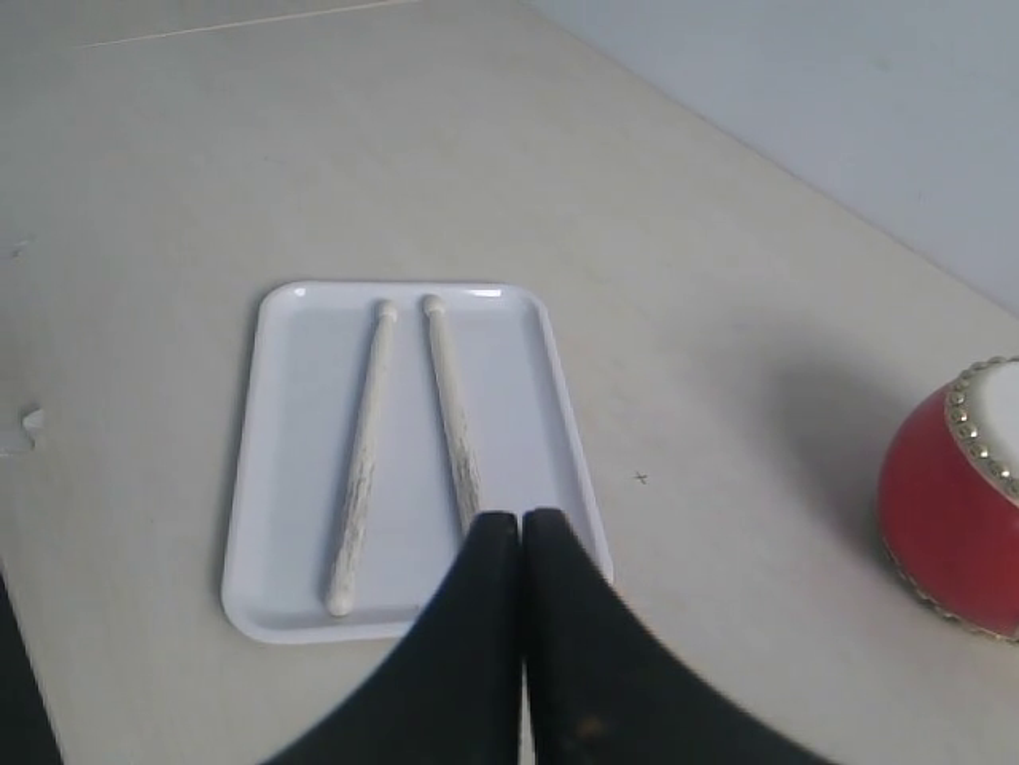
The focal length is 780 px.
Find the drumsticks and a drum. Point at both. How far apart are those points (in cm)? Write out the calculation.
Drumsticks: at (360, 453), depth ≈ 45.2 cm
Drum: at (957, 504), depth ≈ 38.4 cm
Difference in the image plane ≈ 30.3 cm
Depth difference = 45.2 - 38.4 = 6.8 cm
Total distance = √(difference in the image plane² + depth difference²) = √(30.3² + 6.8²) = 31.1 cm
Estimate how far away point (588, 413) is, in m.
0.501
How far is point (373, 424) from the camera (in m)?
0.468
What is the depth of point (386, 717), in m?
0.068
